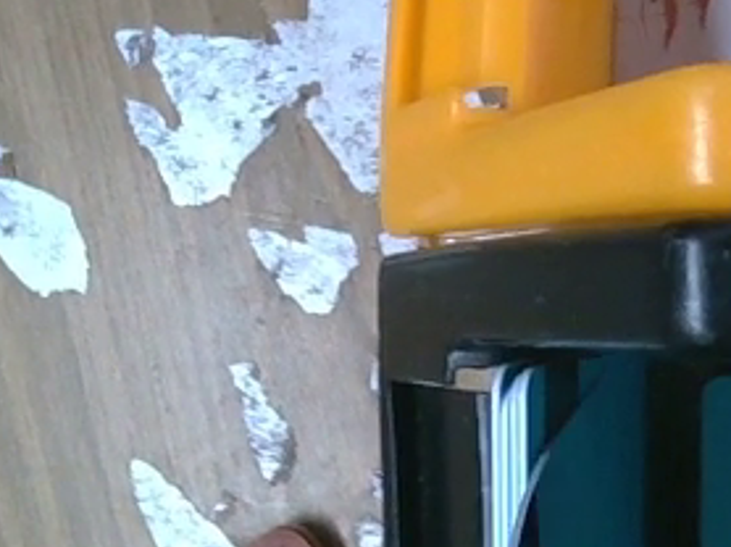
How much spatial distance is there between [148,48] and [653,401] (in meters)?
0.101

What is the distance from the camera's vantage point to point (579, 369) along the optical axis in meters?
0.103

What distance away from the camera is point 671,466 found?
13.2 cm

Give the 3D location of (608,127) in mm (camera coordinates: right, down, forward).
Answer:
(19, -12, 81)

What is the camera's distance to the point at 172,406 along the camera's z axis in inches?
6.86

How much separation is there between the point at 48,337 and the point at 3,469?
25 millimetres

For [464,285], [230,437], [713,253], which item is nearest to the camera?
[713,253]

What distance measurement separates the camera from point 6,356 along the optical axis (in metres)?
0.186

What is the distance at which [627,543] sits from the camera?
12.6 cm

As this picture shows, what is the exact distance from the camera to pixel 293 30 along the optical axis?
17.0 cm

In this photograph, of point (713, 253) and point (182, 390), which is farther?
point (182, 390)

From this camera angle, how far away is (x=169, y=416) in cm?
17.4

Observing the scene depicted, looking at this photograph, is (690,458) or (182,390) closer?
(690,458)

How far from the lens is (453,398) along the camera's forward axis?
11.0 cm

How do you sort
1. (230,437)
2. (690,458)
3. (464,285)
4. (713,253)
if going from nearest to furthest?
(713,253), (464,285), (690,458), (230,437)

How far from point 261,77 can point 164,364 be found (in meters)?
0.049

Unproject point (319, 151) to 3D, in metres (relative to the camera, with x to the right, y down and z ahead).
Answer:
(-0.007, -0.019, 0.167)

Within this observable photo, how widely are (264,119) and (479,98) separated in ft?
0.222

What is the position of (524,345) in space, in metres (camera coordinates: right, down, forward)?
(0.015, 0.007, 0.093)

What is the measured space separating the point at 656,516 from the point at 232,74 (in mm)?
96

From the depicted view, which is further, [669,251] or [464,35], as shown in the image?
[464,35]

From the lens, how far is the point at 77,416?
18.1 centimetres

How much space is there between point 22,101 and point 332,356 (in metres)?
0.070
